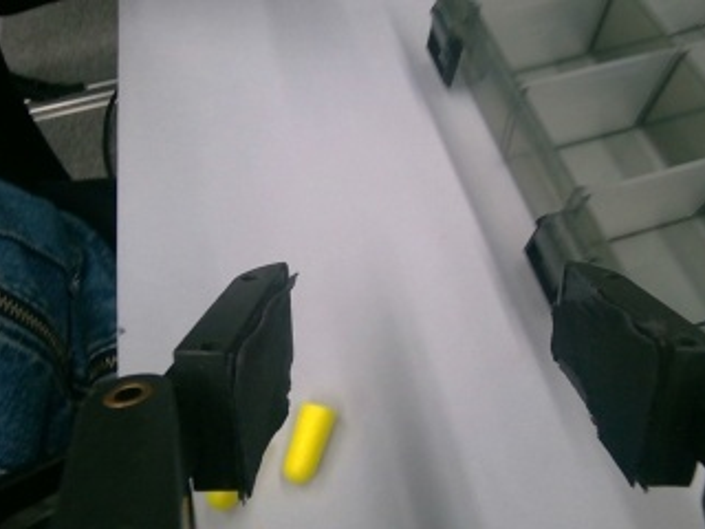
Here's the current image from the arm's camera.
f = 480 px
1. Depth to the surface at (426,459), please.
6.1 in or so.
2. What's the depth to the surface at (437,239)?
7.5 in or so.
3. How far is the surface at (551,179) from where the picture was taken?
Its depth is about 6.0 in.
